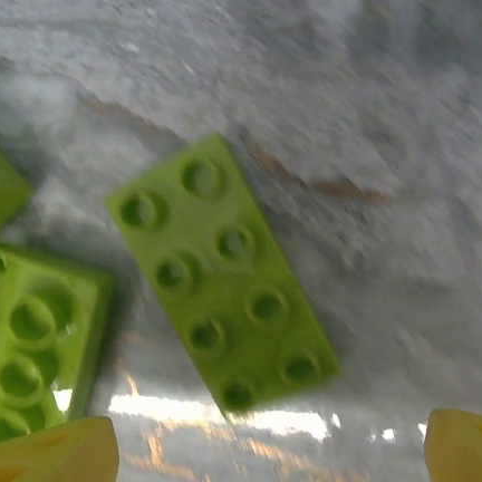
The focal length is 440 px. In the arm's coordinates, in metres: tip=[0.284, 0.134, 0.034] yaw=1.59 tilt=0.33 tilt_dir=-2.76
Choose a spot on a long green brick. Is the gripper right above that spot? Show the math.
Long green brick: pixel (195, 231)
Spot straight below the gripper: (276, 409)
Offset right in the image ≈ -0.018 m
Offset up in the image ≈ 0.042 m
Image right, in the arm's axes = (cos(yaw), sin(yaw)) = (cos(1.59), sin(1.59)) = (-0.019, 1.000)
Image up, in the arm's axes = (-sin(yaw), cos(yaw)) = (-1.000, -0.019)
Move = offset right × image right + offset up × image up = -0.018 × (-0.019, 1.000) + 0.042 × (-1.000, -0.019) = (-0.042, -0.019) m
New position = tip + move = (0.284, 0.134) + (-0.042, -0.019) = (0.242, 0.115) m
Length of the move = √((-0.042)² + (-0.019)²) = 0.046 m
Lined up (within 0.02 m)? 0.046 ≥ 0.02, so no
